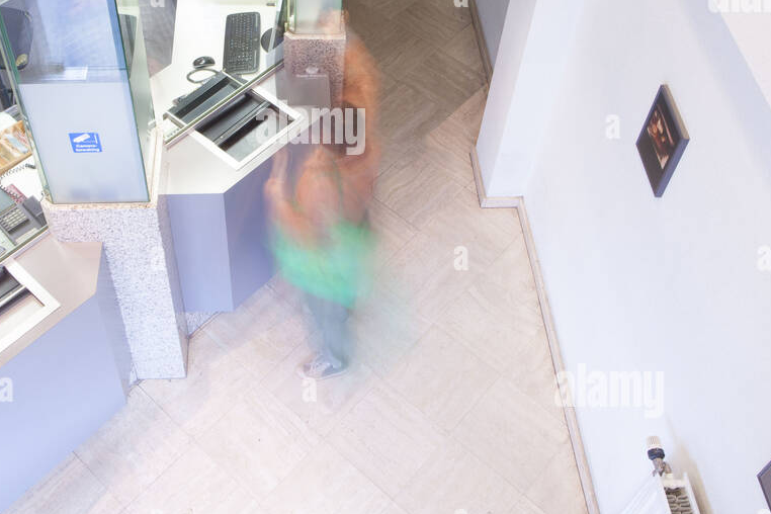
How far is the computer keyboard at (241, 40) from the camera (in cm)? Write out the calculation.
Opposite edges: (242, 12), (240, 76)
True span ≈ 38.0 cm
Span in pixels = √((242 - 240)² + (76 - 12)²) = 64 px
Focal length ≈ 850 px
Distance = focal length · true span / span in pixels = 850 · 38.0 / 64 = 504.7 cm
